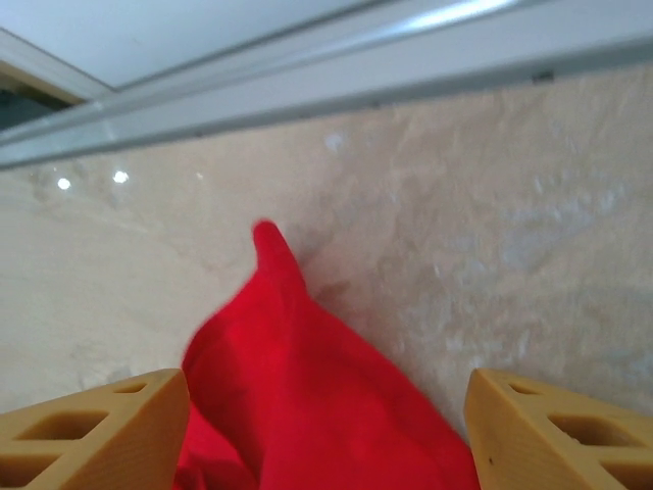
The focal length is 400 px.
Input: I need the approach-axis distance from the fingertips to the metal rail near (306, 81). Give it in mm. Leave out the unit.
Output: 107
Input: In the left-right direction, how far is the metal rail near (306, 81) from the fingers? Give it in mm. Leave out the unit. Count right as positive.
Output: -9
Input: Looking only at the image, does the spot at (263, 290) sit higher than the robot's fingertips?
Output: yes
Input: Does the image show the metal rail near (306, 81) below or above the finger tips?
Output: above
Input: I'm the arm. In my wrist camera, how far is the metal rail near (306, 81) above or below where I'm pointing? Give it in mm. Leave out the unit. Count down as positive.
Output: -58
